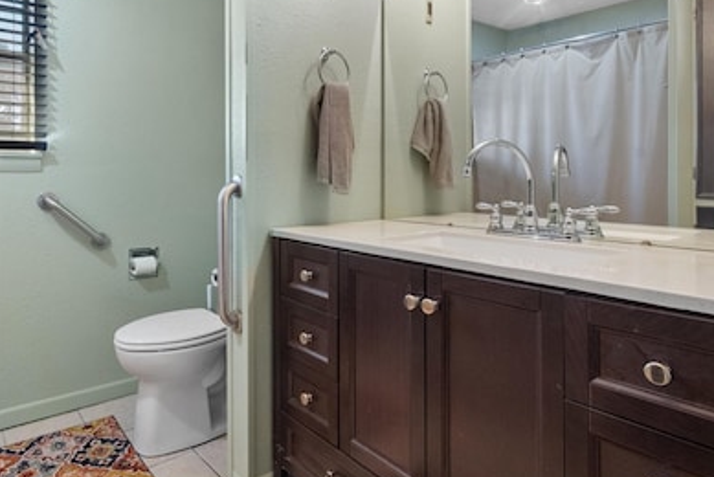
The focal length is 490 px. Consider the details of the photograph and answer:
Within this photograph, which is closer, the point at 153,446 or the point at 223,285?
the point at 223,285

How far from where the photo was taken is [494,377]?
110cm

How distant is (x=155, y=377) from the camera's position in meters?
1.84

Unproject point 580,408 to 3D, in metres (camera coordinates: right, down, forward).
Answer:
(0.38, 0.29, 0.98)

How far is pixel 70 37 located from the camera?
1933mm

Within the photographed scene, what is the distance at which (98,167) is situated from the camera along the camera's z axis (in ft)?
6.90

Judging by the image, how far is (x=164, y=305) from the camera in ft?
7.95

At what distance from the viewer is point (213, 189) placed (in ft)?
8.36

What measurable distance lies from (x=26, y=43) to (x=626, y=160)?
226 cm

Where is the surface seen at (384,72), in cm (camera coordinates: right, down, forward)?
(10, -67, 195)

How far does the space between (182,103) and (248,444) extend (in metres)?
1.64

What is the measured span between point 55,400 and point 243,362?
112 cm

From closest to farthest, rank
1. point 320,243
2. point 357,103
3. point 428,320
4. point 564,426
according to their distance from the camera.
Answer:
point 564,426 → point 428,320 → point 320,243 → point 357,103

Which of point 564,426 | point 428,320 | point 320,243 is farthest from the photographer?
point 320,243

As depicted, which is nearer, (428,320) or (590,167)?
(428,320)

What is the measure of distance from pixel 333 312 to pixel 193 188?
1.38 m

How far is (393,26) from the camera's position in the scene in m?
1.92

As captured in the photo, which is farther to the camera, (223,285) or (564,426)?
(223,285)

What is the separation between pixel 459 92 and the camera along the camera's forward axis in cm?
182

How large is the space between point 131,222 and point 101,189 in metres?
0.22

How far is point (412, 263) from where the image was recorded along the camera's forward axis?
1.23m

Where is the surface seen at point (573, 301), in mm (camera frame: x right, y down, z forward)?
(374, 106, 971)

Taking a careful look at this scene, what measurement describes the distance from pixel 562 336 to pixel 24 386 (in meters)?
2.12
